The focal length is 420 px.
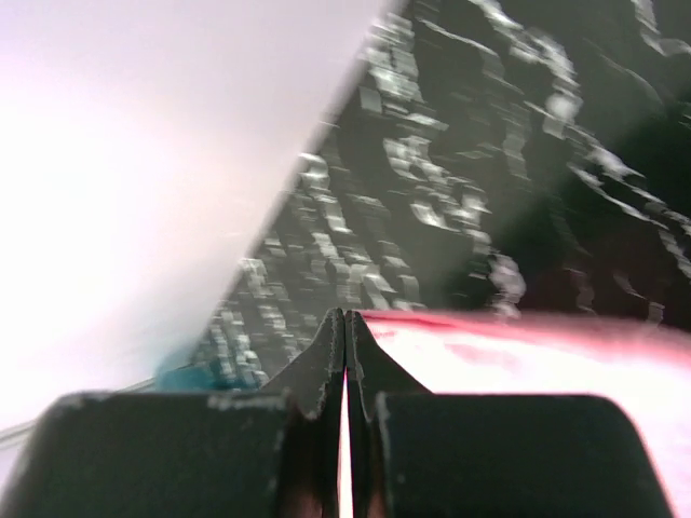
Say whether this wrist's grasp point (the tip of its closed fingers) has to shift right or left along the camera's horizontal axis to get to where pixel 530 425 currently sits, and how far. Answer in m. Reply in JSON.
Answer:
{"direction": "right", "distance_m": 0.016}

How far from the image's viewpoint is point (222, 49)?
268mm

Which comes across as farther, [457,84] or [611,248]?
[457,84]

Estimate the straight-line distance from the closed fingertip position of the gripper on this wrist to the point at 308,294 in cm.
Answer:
34.2

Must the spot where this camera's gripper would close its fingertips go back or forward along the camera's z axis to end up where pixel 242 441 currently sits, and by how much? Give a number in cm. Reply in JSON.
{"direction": "back", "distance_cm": 11.7}

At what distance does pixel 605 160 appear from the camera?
0.219m

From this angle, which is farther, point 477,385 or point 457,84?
point 477,385

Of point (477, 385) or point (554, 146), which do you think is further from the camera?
point (477, 385)

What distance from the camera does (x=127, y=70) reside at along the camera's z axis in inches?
9.84

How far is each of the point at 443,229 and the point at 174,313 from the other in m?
0.491

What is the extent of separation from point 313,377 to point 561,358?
22.0 centimetres

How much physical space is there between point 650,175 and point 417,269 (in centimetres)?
17.3

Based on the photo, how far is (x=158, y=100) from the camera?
0.280 m

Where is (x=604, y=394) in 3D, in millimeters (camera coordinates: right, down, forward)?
(147, 76, 241)

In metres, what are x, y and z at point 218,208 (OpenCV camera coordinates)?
(-0.136, -0.057, 0.439)

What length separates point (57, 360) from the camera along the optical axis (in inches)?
23.74

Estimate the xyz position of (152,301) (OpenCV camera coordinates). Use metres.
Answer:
(-0.269, 0.052, 0.574)

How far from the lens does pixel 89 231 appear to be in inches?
14.55

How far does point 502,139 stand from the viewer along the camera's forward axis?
26.3cm

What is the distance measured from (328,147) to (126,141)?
175 mm

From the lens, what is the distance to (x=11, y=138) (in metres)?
0.253

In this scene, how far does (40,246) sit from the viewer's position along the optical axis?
0.356m

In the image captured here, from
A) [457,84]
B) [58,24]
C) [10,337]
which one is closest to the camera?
[58,24]

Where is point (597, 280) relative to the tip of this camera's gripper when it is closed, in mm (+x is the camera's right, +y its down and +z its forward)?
(141, -10, 86)

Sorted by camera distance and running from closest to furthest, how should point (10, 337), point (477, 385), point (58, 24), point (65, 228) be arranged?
point (58, 24) → point (477, 385) → point (65, 228) → point (10, 337)

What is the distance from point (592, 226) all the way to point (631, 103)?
64mm
